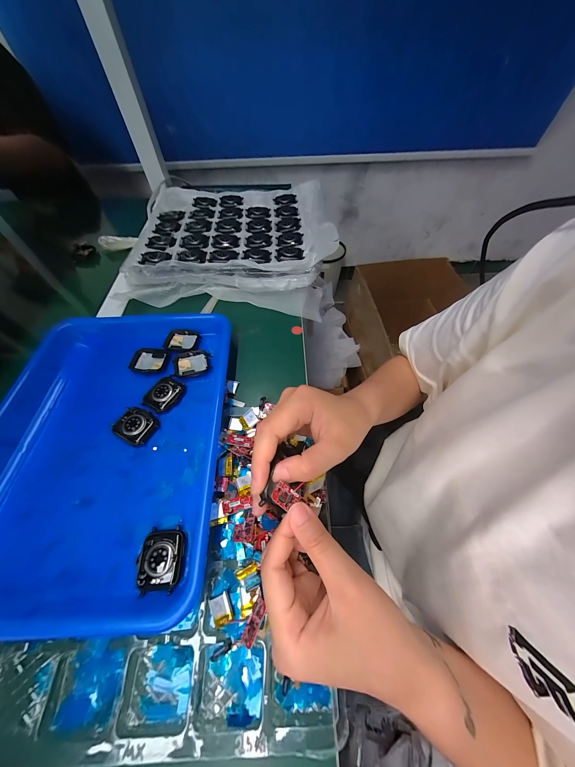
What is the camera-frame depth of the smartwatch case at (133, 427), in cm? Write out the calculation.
Edges: (149, 411), (123, 440)
Actual size parallel to the image plane ≈ 4.4 cm
Apparent size = √((149 - 123)² + (440 - 411)²) = 39 px
Focal length ≈ 250 px
Distance = focal length · actual size / apparent size = 250 · 4.4 / 39 = 28.2 cm
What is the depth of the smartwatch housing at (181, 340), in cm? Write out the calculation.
Edges: (165, 340), (198, 342)
Actual size parallel to the image plane ≈ 4.6 cm
Apparent size = √((198 - 165)² + (342 - 340)²) = 33 px
Distance = focal length · actual size / apparent size = 250 · 4.6 / 33 = 34.8 cm
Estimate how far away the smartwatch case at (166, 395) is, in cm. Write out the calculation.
Edges: (151, 408), (179, 381)
Actual size parallel to the image plane ≈ 4.7 cm
Apparent size = √((179 - 151)² + (408 - 381)²) = 39 px
Distance = focal length · actual size / apparent size = 250 · 4.7 / 39 = 30.1 cm
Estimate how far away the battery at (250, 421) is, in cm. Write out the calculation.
Edges: (242, 426), (259, 410)
Actual size parallel to the image plane ≈ 2.7 cm
Apparent size = √((259 - 242)² + (426 - 410)²) = 23 px
Distance = focal length · actual size / apparent size = 250 · 2.7 / 23 = 29.3 cm
